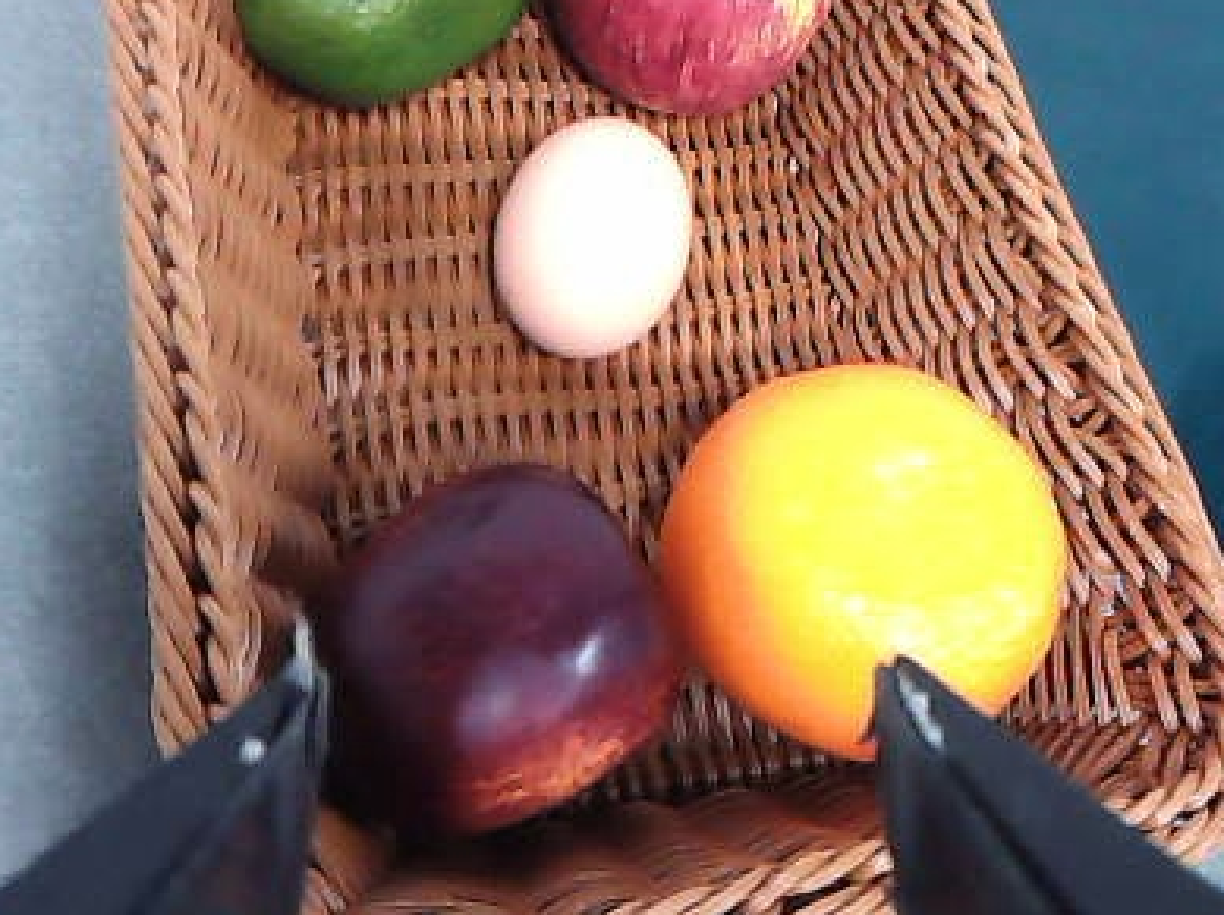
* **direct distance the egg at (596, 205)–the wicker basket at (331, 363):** 69 millimeters.
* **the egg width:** 43 millimeters.
